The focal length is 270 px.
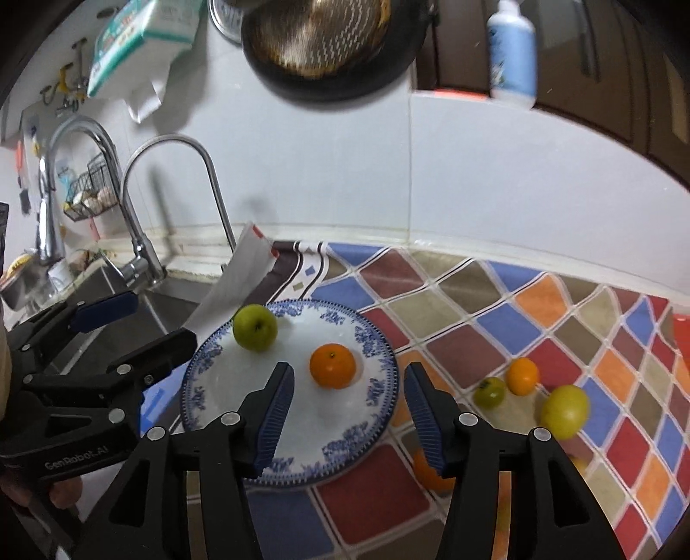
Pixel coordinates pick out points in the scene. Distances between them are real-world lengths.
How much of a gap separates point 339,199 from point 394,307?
164 mm

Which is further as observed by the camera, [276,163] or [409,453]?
[276,163]

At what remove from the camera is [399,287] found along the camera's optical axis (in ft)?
1.140

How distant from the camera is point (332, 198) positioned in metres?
0.351

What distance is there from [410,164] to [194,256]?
1.468 ft

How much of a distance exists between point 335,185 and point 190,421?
327mm

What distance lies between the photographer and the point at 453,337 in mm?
275

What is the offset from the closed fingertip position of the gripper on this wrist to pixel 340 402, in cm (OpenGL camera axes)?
(-0.8, -5.7, -9.3)

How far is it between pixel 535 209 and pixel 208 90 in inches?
19.60

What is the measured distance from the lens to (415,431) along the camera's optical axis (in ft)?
0.650

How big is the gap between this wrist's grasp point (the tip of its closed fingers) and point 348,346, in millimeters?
142

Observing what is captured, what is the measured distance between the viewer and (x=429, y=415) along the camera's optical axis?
8.2cm

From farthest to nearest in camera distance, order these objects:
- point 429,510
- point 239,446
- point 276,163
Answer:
point 276,163, point 429,510, point 239,446

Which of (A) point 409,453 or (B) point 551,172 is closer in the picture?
(A) point 409,453

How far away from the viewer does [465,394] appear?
0.717 feet

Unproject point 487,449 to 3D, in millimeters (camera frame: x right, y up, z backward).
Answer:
(40, -44, -60)

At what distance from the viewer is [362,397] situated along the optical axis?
22.2cm

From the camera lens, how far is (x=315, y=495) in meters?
0.159

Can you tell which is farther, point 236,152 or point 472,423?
point 236,152

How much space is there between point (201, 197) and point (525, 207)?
20.52 inches

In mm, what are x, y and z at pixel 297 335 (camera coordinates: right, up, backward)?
(-57, -43, -290)

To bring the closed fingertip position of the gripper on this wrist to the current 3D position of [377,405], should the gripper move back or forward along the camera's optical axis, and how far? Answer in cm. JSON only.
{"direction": "forward", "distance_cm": 8.1}

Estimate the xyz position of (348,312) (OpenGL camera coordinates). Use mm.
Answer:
(-1, -18, -301)

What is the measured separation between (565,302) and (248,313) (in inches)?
15.79

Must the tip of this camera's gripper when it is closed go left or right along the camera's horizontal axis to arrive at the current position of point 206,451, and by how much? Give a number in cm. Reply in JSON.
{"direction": "left", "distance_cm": 4.1}

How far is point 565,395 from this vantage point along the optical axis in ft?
0.508

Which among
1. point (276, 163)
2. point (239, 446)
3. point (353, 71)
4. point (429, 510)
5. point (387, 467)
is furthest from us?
point (276, 163)
